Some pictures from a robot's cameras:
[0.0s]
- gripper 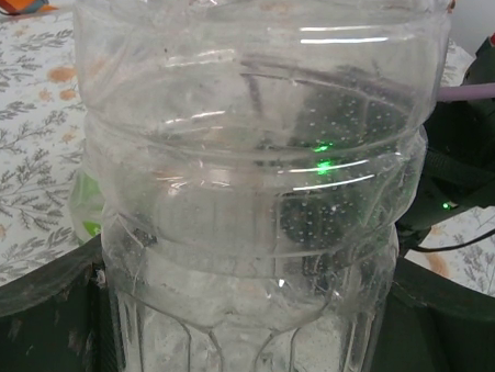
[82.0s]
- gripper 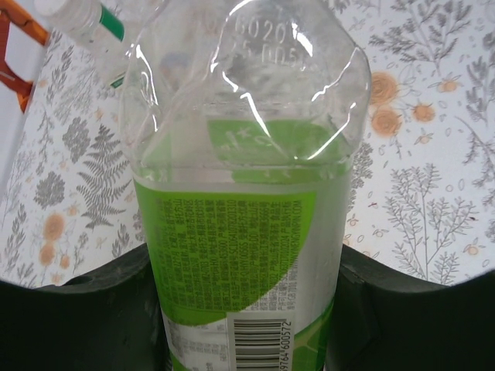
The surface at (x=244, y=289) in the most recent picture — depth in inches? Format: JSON {"result_in": 2.8}
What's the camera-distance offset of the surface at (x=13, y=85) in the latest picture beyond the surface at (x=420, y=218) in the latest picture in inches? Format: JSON {"result_in": 9.0}
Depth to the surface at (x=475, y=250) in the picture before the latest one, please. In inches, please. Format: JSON {"result_in": 20.2}
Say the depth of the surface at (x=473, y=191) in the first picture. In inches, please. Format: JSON {"result_in": 9.9}
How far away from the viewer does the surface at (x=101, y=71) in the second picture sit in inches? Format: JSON {"result_in": 11.7}
